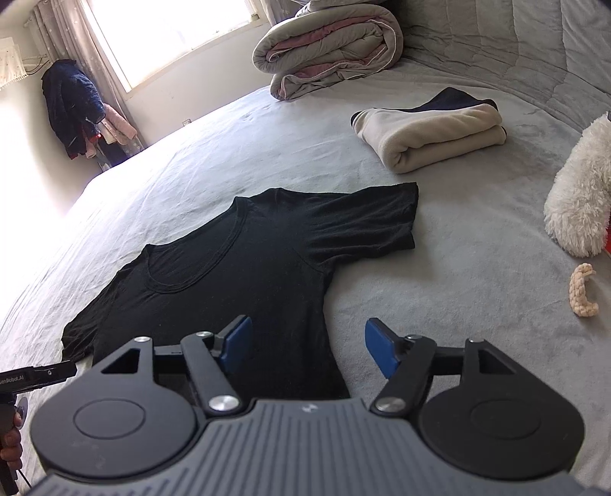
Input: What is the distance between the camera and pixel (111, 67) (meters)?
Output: I'd say 1.722 m.
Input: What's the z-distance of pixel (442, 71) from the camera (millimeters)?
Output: It's about 574 mm away.
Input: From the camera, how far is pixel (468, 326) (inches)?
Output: That's 7.4 in.
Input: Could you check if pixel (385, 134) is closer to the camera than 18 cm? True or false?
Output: False.
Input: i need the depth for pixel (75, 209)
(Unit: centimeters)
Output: Maybe 120.6 cm.
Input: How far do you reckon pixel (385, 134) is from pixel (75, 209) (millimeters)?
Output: Roughly 1676 mm in a straight line.
